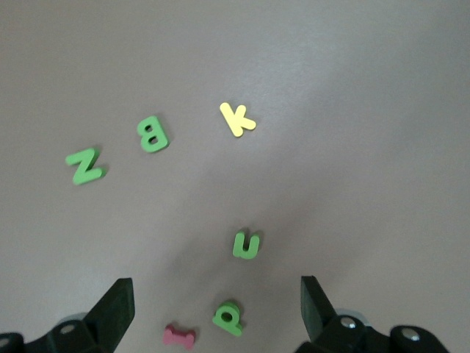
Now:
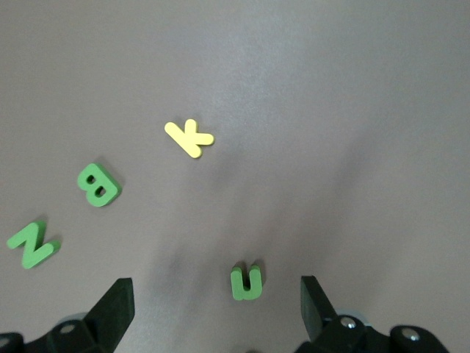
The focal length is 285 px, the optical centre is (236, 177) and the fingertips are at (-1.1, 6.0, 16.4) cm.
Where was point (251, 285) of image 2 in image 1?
[249, 248]
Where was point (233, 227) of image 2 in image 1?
[248, 200]
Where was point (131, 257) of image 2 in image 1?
[159, 199]
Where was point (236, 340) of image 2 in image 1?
[223, 287]
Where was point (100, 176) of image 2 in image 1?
[157, 127]
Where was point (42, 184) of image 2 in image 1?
[107, 120]
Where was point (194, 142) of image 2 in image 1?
[240, 124]
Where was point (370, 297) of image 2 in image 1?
[336, 283]
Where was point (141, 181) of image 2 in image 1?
[187, 141]
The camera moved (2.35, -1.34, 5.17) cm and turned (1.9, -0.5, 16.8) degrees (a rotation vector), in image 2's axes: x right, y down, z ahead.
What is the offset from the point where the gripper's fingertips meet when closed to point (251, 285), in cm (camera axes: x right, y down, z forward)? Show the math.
Same point in image 1: (249, 248)
Lens distortion: small
Corrected for the turn = (249, 248) rotated by (-1.9, 0.5, -16.8) degrees = (273, 251)
Shift in y = 251 - 285 = -34 px
Pixels from centre = 251 - 177 = 74 px
Depth = (focal length * move down - pixels from centre * move ahead) / shift = (285 * (-1.34) - 74 * 5.17) / (-34) = (-381.9 - 382.58) / (-34) = -764.48 / (-34) = 22.5 cm
Right of the camera = (x - centre x) * depth / focal length = (251 - 236) * 22.5 / 285 = 1.2 cm
Down from the camera = (y - centre y) * depth / focal length = (285 - 177) * 22.5 / 285 = 8.5 cm
Offset = (right, down, depth) - fingertips = (1.2, 8.5, 22.5) - (-1.1, 6.0, 16.4) = (2.3, 2.5, 6.1) cm
Would closing now pinch that exact spot? no
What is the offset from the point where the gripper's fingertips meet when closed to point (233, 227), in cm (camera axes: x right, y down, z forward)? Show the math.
Same point in image 1: (248, 200)
Lens distortion: small
Corrected for the turn = (248, 200) rotated by (-1.9, 0.5, -16.8) degrees = (258, 205)
Shift in x = 258 - 233 = 25 px
Pixels from centre = 258 - 236 = 22 px
Depth = (focal length * move right - pixels from centre * move ahead) / shift = (285 * 2.35 - 22 * 5.17) / 25 = (669.75 - 113.74) / 25 = 556.01 / 25 = 22.2 cm
Right of the camera = (x - centre x) * depth / focal length = (233 - 236) * 22.2 / 285 = -0.2 cm
Down from the camera = (y - centre y) * depth / focal length = (227 - 177) * 22.2 / 285 = 3.9 cm
Offset = (right, down, depth) - fingertips = (-0.2, 3.9, 22.2) - (-1.1, 6.0, 16.4) = (0.9, -2.1, 5.8) cm
Would closing now pinch that exact spot? no
